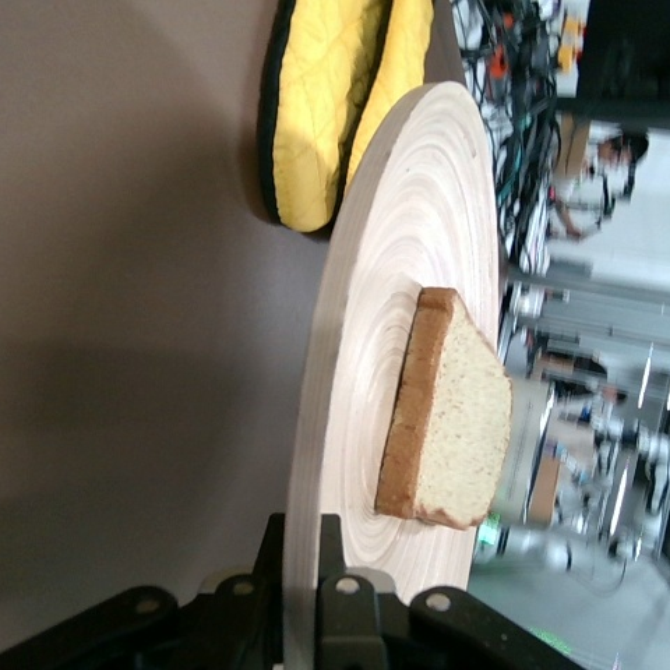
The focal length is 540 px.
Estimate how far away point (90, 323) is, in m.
0.202
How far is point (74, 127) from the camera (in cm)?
17.9
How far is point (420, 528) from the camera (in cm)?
28.5
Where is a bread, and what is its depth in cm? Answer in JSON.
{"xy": [451, 425], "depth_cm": 27.9}
